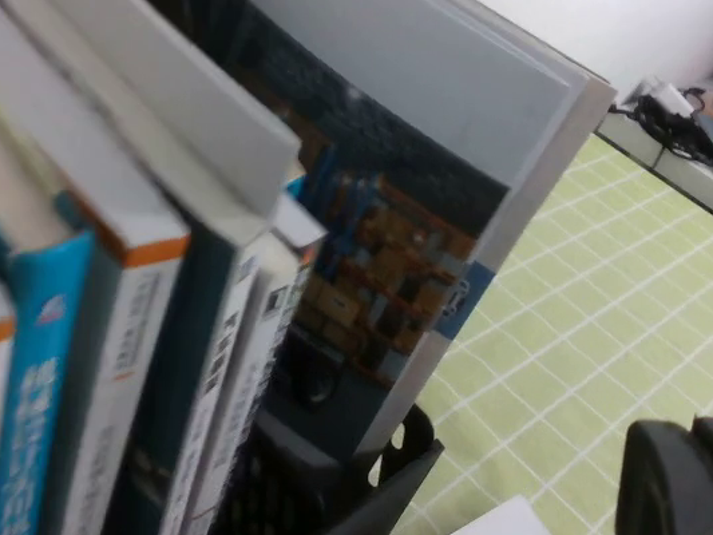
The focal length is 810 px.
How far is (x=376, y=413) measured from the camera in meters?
0.43

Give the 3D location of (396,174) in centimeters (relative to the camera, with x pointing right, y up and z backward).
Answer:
(1.8, 4.2, -36.5)

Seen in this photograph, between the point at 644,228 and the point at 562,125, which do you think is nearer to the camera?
the point at 562,125

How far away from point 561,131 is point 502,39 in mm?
43

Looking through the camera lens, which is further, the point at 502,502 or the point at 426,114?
the point at 502,502

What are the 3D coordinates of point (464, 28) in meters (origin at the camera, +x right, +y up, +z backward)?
(0.044, 0.096, -0.329)

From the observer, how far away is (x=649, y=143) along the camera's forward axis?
3.889 feet

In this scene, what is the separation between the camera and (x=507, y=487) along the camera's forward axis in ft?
1.90

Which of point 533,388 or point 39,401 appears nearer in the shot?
point 39,401

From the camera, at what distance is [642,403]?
0.70 metres

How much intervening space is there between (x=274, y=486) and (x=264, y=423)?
0.05m

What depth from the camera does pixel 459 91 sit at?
0.34 metres

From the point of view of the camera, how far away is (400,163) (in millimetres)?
362

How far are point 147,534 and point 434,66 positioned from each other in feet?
0.73

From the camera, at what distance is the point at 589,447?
0.64m

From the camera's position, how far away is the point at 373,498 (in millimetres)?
410

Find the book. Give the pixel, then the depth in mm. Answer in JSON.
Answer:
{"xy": [393, 250], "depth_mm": 380}

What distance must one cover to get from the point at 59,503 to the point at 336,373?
173mm
